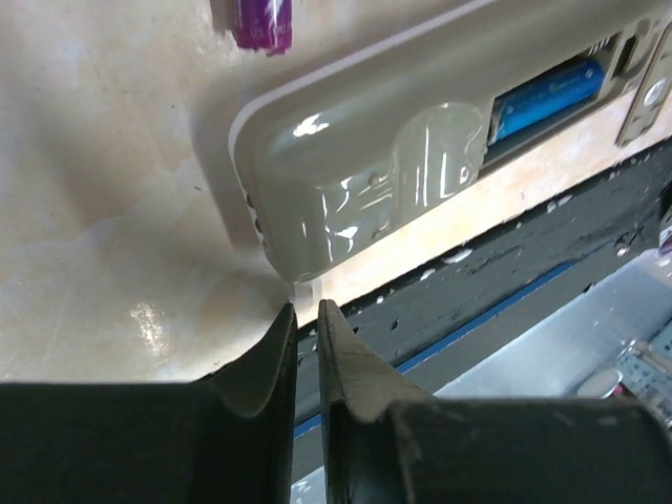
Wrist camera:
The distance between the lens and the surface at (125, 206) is 9.2 cm.
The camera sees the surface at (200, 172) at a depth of 9.7 cm.
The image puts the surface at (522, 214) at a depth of 21.0 cm.
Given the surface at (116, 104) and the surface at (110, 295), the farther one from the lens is the surface at (110, 295).
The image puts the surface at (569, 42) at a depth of 10.8 cm.
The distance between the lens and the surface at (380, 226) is 10.8 cm.
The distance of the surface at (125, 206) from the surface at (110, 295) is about 2.5 cm.
